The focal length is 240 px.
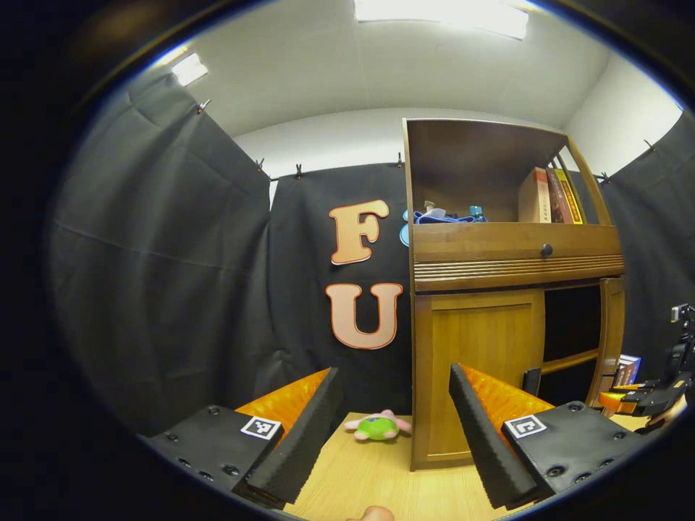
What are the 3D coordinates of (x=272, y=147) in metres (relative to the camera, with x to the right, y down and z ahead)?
(-0.764, -1.190, 1.888)

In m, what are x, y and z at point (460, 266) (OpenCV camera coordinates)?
(0.217, 0.014, 0.407)

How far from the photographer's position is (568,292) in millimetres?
378

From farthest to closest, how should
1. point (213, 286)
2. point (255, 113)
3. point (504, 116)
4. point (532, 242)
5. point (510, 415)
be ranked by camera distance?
1. point (255, 113)
2. point (504, 116)
3. point (213, 286)
4. point (532, 242)
5. point (510, 415)

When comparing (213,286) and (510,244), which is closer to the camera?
(510,244)

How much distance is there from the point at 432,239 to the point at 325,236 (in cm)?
69.9

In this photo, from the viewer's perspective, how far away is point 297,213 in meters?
1.15

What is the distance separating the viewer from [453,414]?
355 millimetres

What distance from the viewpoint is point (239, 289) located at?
0.85 m

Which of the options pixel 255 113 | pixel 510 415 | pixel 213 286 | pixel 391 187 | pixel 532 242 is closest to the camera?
pixel 510 415

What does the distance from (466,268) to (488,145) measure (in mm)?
594

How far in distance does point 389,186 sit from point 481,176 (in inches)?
17.54

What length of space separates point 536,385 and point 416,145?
887mm

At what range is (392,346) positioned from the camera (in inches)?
34.65

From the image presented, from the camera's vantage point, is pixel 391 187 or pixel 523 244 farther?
pixel 391 187

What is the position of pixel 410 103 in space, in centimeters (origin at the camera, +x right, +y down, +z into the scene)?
(51.5, -173.6, 170.0)

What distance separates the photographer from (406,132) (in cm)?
58.8

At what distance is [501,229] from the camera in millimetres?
398

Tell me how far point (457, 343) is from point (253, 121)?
9.645ft

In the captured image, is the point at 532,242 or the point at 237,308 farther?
the point at 237,308

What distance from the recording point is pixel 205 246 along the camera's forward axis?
0.70m

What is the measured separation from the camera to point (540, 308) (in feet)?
1.12

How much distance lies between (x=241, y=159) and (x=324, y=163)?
52.2 centimetres
